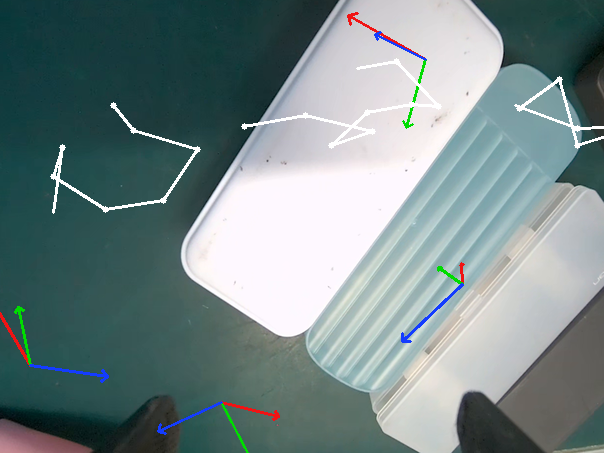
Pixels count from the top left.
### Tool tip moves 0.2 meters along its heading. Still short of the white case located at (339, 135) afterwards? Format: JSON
{"estimate": false}

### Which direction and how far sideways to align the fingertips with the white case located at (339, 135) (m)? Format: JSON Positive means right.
{"right_m": 0.010}

